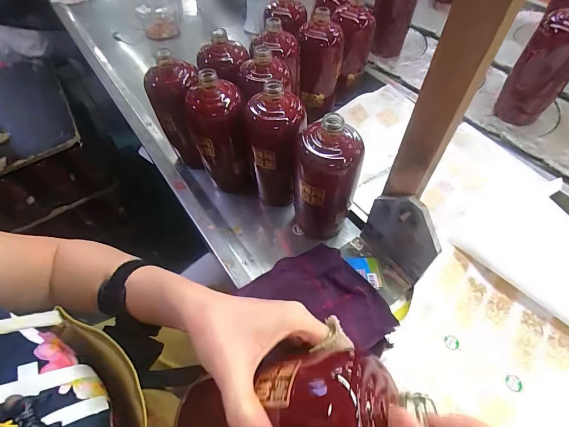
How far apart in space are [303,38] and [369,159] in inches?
9.96

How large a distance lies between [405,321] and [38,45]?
1594mm

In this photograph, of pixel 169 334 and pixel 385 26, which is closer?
pixel 169 334

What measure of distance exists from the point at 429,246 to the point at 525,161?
0.290 metres

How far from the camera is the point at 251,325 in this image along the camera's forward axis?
9.33 inches

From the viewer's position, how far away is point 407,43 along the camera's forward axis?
723 mm

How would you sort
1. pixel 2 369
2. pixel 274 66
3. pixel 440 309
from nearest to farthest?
1. pixel 2 369
2. pixel 440 309
3. pixel 274 66

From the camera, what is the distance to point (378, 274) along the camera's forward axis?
1.408 ft

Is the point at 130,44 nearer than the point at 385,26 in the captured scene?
No

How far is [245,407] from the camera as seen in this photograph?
0.625 feet

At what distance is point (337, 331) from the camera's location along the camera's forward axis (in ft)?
0.803

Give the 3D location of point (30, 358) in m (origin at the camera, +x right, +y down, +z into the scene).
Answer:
(-0.177, 0.101, 0.220)

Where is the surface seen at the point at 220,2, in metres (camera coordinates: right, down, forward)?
(-0.186, -0.615, 0.923)

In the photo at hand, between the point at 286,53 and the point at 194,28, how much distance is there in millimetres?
715

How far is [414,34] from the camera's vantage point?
724mm

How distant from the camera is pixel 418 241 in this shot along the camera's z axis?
37.6 cm

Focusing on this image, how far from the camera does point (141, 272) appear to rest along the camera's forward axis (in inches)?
11.85

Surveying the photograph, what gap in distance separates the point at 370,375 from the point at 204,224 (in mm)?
353

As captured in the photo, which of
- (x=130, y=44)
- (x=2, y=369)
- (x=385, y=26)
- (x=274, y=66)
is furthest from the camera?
(x=130, y=44)

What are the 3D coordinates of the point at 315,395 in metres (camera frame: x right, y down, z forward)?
(0.020, 0.115, 0.199)

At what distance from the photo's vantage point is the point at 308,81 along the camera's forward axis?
2.075ft

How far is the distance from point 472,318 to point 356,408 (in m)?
0.280

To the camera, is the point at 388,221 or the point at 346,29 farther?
the point at 346,29
